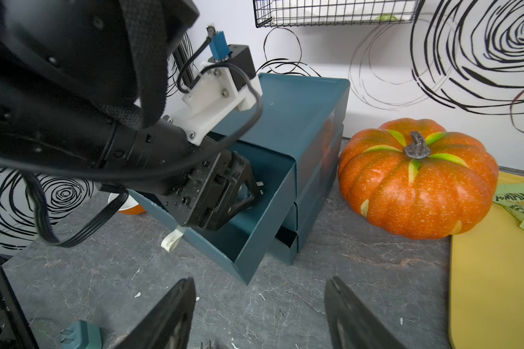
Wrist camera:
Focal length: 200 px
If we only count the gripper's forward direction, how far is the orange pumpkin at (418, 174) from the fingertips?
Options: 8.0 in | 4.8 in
8.0 in
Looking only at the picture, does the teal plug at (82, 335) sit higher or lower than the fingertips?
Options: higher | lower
lower
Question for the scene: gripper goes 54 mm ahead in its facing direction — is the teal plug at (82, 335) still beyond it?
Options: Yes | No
Yes
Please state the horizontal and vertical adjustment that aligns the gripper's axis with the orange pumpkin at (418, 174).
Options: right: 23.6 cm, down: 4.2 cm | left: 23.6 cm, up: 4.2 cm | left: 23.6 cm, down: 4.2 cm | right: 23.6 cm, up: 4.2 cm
right: 23.6 cm, down: 4.2 cm
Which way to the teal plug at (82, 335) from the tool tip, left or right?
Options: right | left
left
